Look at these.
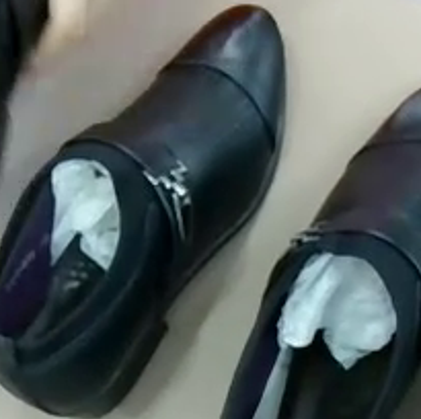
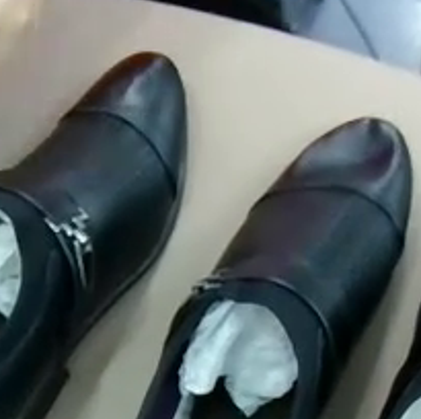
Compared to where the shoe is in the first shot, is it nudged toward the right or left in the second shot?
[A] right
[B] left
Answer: B
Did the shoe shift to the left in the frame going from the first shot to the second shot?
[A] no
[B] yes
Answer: B
